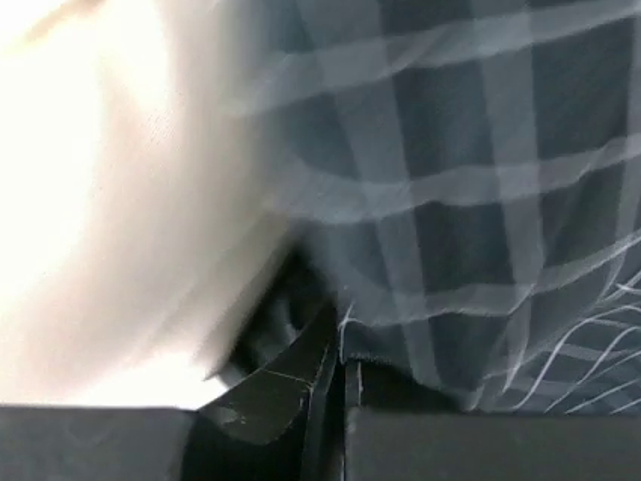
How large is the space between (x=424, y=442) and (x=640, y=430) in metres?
0.01

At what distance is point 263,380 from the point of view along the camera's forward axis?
9.1 cm

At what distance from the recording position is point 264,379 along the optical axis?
9.1 cm

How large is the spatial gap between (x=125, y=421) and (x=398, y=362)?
7.3cm

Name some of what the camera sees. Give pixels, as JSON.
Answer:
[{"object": "pillow", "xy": [61, 145]}, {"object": "pillowcase", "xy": [558, 145]}]

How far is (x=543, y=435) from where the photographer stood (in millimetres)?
32

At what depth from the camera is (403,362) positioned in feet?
0.34

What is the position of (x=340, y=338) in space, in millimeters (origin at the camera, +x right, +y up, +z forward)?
(4, -18, 108)

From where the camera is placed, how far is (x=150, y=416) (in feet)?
0.12

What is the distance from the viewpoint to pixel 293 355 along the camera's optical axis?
101mm

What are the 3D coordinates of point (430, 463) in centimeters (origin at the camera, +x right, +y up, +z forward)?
(0.6, -1.2, 3.2)

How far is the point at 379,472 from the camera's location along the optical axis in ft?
0.10

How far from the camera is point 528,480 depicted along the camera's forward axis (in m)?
0.03
